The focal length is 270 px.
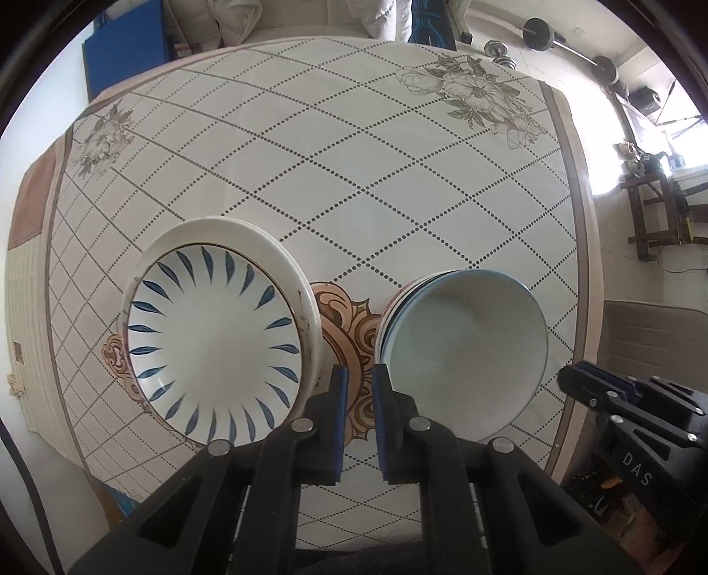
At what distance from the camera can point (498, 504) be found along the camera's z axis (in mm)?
47

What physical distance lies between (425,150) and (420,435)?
25.0cm

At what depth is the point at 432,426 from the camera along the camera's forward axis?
7.5 centimetres

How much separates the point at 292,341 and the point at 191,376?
114mm

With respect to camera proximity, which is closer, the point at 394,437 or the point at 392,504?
the point at 394,437

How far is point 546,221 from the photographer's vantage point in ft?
0.78

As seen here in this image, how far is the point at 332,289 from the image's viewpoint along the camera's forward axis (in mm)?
235

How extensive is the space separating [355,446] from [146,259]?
10.44 inches

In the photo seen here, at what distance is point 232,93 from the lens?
0.22 meters

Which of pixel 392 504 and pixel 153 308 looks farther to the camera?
pixel 392 504

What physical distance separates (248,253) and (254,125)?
153mm

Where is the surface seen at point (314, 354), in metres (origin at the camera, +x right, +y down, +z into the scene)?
(-0.030, 0.039, 0.195)

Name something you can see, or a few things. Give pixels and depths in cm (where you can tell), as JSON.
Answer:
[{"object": "padded chair", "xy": [654, 336]}, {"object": "round table", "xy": [354, 178], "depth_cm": 23.0}]

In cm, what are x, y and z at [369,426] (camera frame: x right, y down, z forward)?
(1.4, 12.1, 24.3)

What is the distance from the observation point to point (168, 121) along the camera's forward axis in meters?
0.22

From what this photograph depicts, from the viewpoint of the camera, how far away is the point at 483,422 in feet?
0.49

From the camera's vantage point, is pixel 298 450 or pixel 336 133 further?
pixel 336 133

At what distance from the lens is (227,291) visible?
0.21 metres
